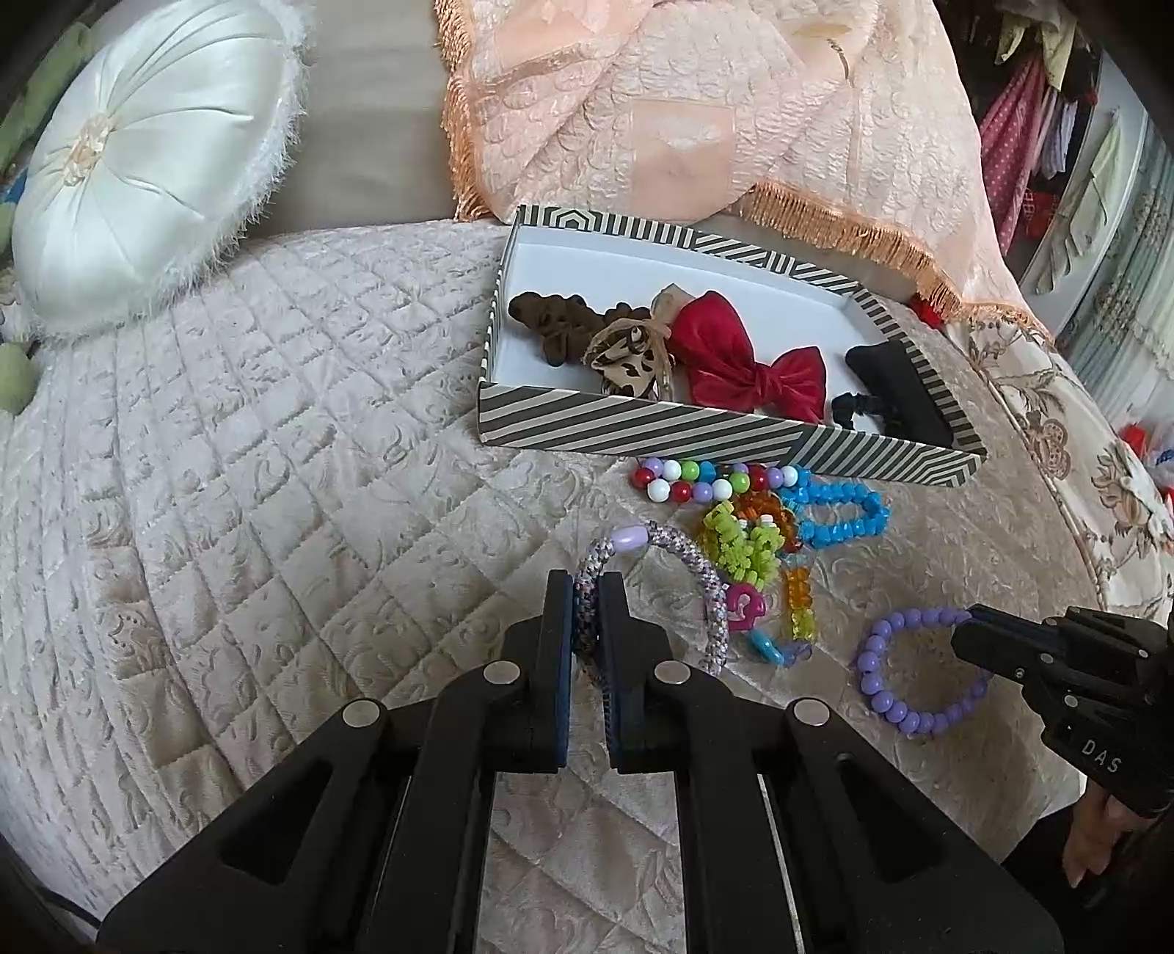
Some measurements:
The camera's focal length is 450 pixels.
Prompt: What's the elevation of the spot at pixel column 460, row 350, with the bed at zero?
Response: 0.0 cm.

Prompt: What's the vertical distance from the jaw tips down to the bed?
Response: 2.9 cm.

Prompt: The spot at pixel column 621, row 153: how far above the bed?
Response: 8.3 cm.

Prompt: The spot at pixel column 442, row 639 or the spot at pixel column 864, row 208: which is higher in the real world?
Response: The spot at pixel column 864, row 208.

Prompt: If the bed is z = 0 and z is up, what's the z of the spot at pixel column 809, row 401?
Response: 1.7 cm.

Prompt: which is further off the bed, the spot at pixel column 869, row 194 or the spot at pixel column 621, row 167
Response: The spot at pixel column 869, row 194.

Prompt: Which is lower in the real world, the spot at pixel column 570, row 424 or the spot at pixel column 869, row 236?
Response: The spot at pixel column 570, row 424.

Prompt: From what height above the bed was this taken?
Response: 15.1 cm.

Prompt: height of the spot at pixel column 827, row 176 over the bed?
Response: 12.4 cm.

